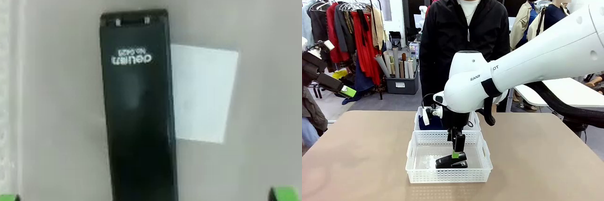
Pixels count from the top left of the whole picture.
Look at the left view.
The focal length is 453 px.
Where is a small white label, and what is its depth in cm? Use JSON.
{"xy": [205, 92], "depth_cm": 23.0}
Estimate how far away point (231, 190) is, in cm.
24.5
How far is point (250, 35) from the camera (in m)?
0.222
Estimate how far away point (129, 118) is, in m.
0.190
